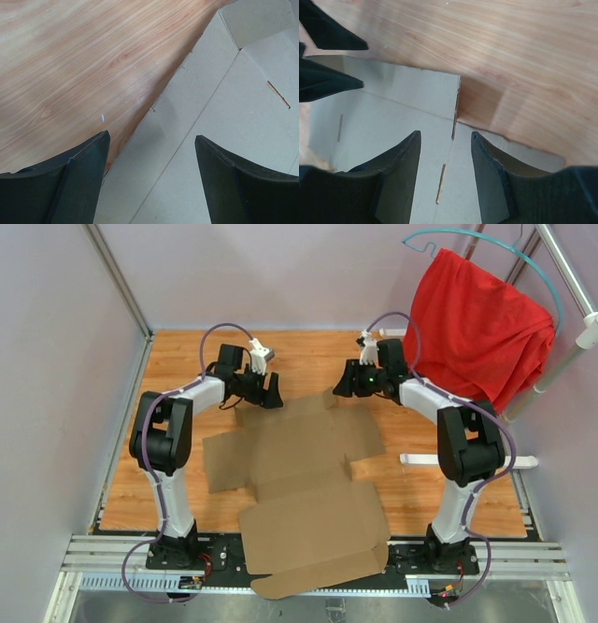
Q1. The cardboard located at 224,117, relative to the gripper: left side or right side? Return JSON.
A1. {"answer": "right"}

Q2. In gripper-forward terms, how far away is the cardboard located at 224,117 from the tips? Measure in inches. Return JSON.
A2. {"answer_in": 2.3}

